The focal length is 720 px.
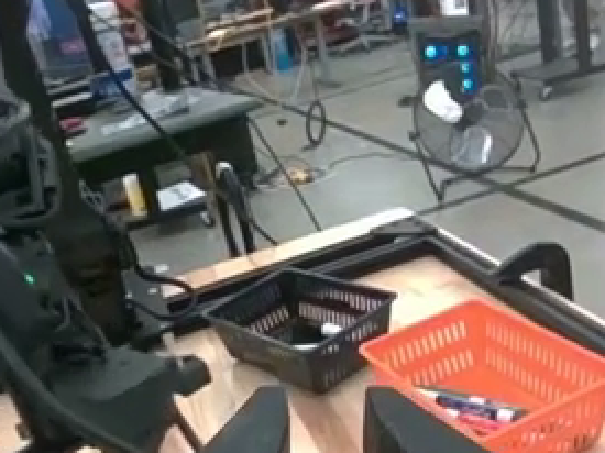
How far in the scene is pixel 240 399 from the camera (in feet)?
1.991

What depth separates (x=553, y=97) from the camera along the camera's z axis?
4827 millimetres

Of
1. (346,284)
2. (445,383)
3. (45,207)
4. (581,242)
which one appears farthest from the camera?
(581,242)

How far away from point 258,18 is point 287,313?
178.24 inches

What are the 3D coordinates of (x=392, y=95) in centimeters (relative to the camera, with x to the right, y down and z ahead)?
(61.2, -89.6, 510.2)

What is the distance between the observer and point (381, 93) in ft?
17.068

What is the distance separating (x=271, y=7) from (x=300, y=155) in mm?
1126

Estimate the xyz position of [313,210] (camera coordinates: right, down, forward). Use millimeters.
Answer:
(48, -78, 3674)

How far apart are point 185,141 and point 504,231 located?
2.082 m

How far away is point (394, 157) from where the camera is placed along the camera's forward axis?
4249mm

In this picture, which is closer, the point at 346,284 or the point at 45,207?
the point at 45,207

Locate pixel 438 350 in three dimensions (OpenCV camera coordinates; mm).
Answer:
(107, 99, 566)

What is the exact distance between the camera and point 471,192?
11.664 ft

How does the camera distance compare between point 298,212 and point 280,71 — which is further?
point 280,71

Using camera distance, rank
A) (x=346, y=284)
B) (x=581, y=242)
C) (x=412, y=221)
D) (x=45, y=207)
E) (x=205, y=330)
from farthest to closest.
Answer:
(x=581, y=242) > (x=412, y=221) > (x=205, y=330) > (x=346, y=284) > (x=45, y=207)

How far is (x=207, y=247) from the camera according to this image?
129.83 inches

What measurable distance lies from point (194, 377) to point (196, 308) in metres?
0.353

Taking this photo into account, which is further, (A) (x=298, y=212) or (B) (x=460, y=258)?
(A) (x=298, y=212)

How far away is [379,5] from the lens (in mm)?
4987

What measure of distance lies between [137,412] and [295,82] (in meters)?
5.367

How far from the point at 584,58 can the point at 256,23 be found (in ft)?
7.150

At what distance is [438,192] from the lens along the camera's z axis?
360.3cm

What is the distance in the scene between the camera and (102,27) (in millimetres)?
1470
